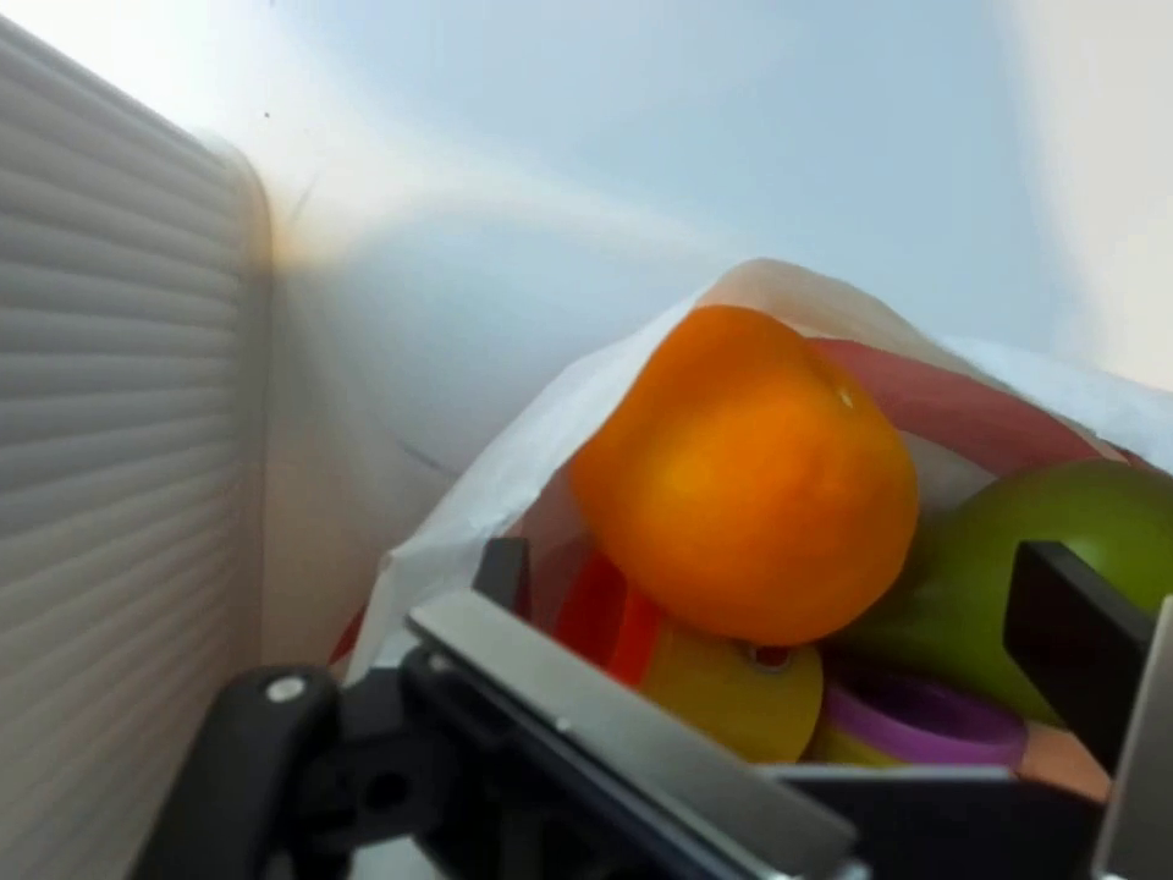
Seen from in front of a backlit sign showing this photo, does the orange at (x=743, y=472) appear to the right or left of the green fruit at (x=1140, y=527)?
Left
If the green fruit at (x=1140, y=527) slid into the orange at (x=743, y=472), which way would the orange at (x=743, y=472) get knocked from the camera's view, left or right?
Left
